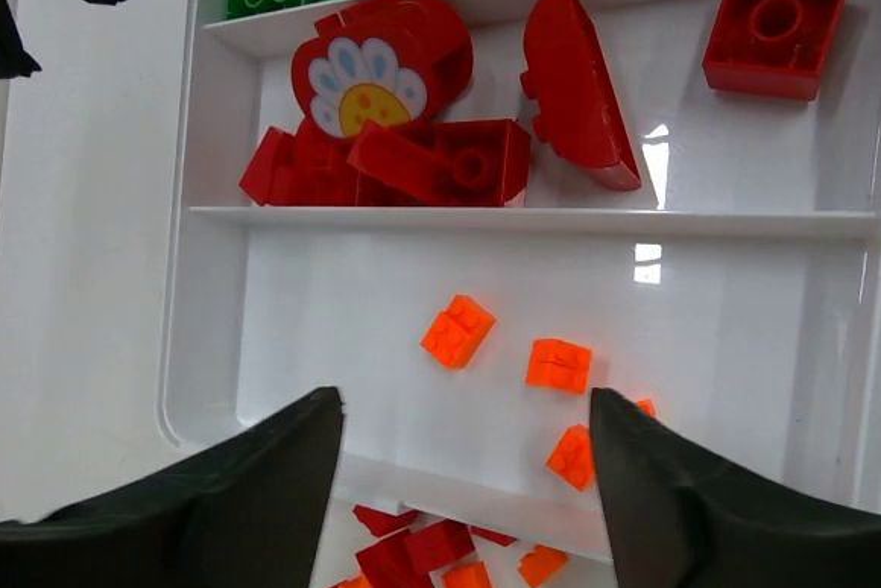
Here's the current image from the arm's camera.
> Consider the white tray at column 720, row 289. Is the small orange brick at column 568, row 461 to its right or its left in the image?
Left
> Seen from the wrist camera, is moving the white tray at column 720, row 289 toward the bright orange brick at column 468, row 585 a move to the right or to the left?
Left
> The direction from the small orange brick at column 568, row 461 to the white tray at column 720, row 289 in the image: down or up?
Up
